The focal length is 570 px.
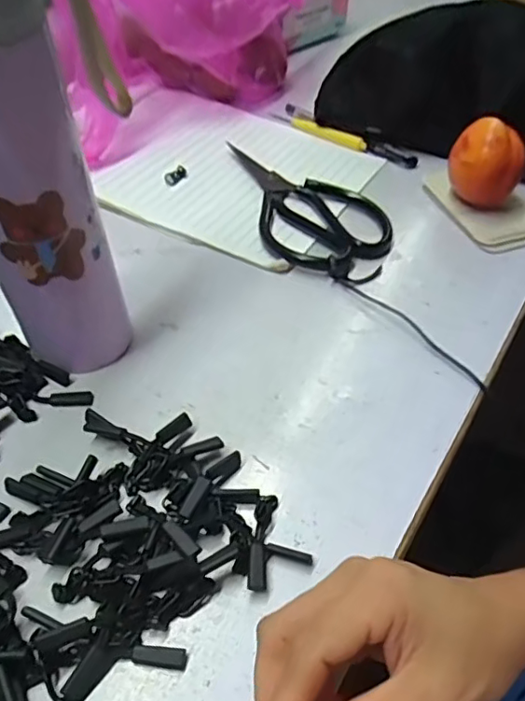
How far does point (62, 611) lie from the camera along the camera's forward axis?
0.851 ft

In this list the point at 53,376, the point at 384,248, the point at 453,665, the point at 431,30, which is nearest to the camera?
the point at 453,665

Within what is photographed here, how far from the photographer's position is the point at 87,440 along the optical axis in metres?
0.33

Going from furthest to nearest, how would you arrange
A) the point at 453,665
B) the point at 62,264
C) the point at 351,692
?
the point at 62,264 > the point at 351,692 > the point at 453,665

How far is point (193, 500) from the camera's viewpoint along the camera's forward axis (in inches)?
11.40

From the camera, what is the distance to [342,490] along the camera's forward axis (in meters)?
0.31

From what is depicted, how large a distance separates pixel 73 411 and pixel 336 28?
58.5 centimetres

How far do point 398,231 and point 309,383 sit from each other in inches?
6.88

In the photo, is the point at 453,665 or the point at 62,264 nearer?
the point at 453,665

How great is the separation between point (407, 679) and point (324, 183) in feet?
1.33

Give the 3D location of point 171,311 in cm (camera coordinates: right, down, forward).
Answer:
(-6.1, -2.1, 41.1)

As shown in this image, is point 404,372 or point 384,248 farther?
point 384,248

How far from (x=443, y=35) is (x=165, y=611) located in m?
0.51

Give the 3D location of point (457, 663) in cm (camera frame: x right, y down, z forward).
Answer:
(6.8, 10.9, 17.6)

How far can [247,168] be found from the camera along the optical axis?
0.54 metres

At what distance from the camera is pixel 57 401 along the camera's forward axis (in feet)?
1.16

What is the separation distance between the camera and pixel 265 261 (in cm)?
44.7

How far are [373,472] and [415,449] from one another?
3.1 centimetres

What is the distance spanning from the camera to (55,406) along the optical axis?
1.152 ft

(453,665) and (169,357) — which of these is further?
(169,357)

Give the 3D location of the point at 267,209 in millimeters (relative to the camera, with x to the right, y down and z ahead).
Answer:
(6, -104, 490)

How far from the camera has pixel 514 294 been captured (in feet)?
1.39

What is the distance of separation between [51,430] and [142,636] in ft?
0.46
